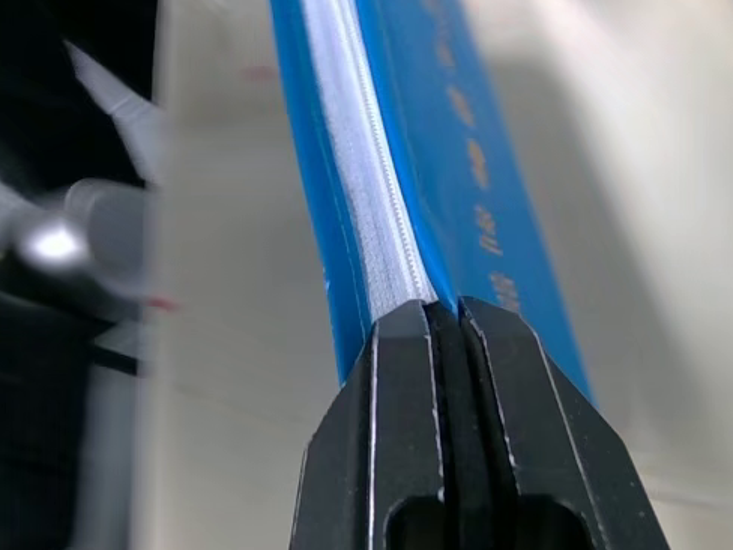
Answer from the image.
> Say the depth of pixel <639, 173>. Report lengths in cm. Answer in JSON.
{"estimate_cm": 19.7}
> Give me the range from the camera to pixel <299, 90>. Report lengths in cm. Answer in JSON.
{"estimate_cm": 12.1}
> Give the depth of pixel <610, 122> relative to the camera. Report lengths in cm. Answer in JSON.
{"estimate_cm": 20.9}
